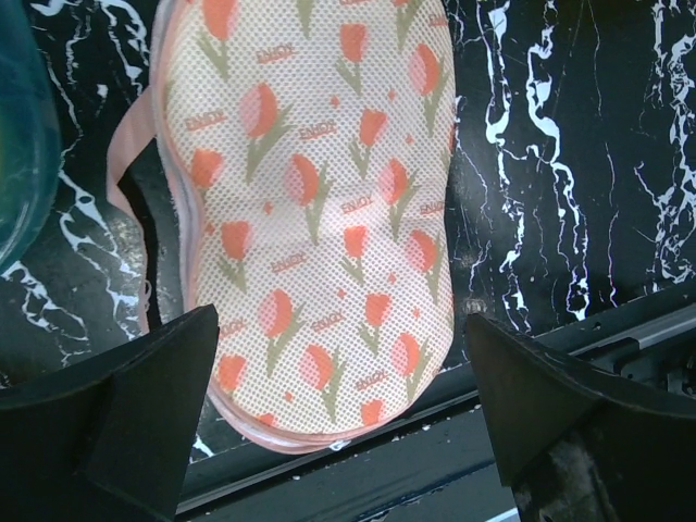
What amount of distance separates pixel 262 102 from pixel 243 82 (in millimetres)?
15

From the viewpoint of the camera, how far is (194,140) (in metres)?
0.234

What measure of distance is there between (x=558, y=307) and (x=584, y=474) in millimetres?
325

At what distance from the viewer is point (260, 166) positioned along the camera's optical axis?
0.249 metres

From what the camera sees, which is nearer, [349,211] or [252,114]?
[252,114]

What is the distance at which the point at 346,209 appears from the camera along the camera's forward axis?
10.72 inches

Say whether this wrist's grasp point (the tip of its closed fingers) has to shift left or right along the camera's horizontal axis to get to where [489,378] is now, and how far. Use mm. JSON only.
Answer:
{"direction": "right", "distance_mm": 43}

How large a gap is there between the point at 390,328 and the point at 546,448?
0.206 metres

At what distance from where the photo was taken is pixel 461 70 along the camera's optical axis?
0.991 ft

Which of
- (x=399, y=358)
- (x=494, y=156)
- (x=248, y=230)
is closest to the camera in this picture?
(x=248, y=230)

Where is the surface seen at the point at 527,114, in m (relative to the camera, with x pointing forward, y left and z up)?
(0.323, -0.137, 0.115)

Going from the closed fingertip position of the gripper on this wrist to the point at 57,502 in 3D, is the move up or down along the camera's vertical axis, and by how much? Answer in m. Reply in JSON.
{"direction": "down", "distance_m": 0.020}

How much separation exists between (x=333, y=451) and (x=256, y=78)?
10.95 inches

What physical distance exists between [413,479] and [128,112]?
0.349 metres

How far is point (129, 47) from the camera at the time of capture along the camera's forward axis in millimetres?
248

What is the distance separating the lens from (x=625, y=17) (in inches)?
12.92

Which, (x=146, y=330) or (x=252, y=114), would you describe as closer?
(x=252, y=114)

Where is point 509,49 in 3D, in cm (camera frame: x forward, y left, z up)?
(30.9, -11.7, 15.8)

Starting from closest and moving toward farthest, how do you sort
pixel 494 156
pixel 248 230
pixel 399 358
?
pixel 248 230 < pixel 399 358 < pixel 494 156

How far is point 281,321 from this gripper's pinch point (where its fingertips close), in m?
0.128

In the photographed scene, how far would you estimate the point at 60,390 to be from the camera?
0.073 meters

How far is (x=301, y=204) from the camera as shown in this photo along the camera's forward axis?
0.260m

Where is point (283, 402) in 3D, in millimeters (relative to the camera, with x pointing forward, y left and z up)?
(275, 43, -90)

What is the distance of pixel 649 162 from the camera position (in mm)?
362

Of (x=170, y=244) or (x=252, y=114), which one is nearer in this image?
(x=252, y=114)

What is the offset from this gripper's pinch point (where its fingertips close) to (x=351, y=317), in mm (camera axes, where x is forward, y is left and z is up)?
(137, -3, -16)

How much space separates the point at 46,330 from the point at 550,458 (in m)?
0.295
